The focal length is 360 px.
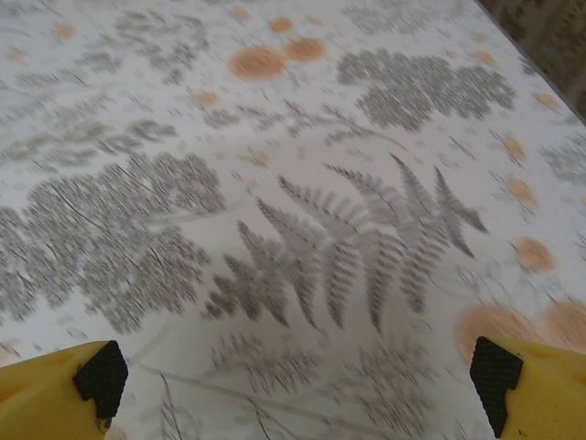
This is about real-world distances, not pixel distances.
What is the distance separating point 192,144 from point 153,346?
122mm

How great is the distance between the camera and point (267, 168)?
0.21 meters

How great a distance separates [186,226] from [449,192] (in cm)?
15.2

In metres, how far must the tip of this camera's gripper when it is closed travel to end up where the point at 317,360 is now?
0.07

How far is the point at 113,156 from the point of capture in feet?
0.71

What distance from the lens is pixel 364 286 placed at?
6.99 inches

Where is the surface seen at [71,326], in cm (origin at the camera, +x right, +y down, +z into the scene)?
(-10.2, 4.9, 16.2)

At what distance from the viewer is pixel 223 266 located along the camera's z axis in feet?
0.59

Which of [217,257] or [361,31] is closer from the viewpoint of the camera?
[217,257]

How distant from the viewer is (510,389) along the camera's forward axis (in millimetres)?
80

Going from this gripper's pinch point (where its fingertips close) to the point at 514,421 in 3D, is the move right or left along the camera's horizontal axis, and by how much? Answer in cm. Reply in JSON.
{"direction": "right", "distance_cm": 4.8}

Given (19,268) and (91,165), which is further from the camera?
(91,165)

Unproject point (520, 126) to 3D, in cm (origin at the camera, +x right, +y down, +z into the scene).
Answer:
(15.5, -6.4, 24.3)

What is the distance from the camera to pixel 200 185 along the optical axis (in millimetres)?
206

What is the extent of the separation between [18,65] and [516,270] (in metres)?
0.35

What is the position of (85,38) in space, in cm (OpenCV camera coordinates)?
(-16.5, -14.2, 27.7)

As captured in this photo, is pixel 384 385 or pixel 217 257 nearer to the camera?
pixel 384 385

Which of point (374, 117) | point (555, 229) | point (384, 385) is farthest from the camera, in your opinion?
point (374, 117)

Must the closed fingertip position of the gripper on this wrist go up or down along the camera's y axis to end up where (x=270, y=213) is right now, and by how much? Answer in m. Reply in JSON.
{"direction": "up", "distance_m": 0.039}

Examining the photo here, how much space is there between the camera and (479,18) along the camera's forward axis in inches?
12.37

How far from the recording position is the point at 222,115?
23.8 centimetres

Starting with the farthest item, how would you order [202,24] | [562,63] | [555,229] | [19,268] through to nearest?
[562,63] > [202,24] > [555,229] > [19,268]

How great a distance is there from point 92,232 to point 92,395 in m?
0.13

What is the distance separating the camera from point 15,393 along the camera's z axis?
0.226 feet

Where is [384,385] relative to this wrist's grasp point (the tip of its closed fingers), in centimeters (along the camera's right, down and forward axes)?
(3.7, 3.6, 6.1)

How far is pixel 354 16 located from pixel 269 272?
248 mm

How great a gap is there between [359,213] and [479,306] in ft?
0.25
